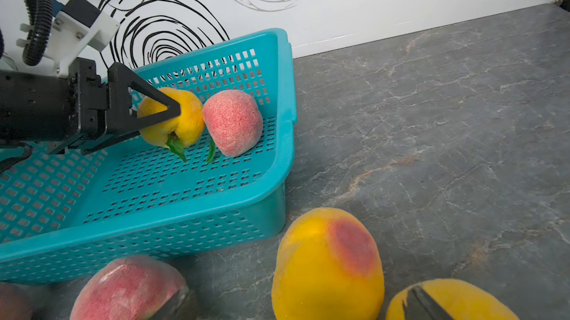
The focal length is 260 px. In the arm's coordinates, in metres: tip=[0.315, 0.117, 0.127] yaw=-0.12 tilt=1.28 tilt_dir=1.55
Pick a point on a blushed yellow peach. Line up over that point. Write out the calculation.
Blushed yellow peach: pixel (327, 275)
Where the gripper would land: (340, 319)
Error right in the image ≈ -0.004 m
Error up in the image ≈ 0.017 m
Image right, in the arm's axes = (cos(yaw), sin(yaw)) = (cos(-0.12), sin(-0.12)) = (0.993, -0.120)
Image up, in the arm's axes = (-sin(yaw), cos(yaw)) = (0.120, 0.993)
Move = error right × image right + error up × image up = -0.004 × (0.993, -0.120) + 0.017 × (0.120, 0.993) = (-0.002, 0.017) m
New position = tip + move = (0.315, 0.117) + (-0.002, 0.017) = (0.313, 0.134) m
Length of the move = √((-0.002)² + 0.017²) = 0.017 m
Lined up before moving (within 0.02 m)? 0.017 < 0.02, so yes
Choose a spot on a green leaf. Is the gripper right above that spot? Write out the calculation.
Green leaf: pixel (177, 147)
Where the gripper would land: (340, 319)
Error right in the image ≈ -0.205 m
Error up in the image ≈ 0.191 m
Image right, in the arm's axes = (cos(yaw), sin(yaw)) = (cos(-0.12), sin(-0.12)) = (0.993, -0.120)
Image up, in the arm's axes = (-sin(yaw), cos(yaw)) = (0.120, 0.993)
Move = error right × image right + error up × image up = -0.205 × (0.993, -0.120) + 0.191 × (0.120, 0.993) = (-0.181, 0.214) m
New position = tip + move = (0.315, 0.117) + (-0.181, 0.214) = (0.134, 0.331) m
Length of the move = √((-0.181)² + 0.214²) = 0.280 m
Lined up (within 0.02 m)? 0.280 ≥ 0.02, so no
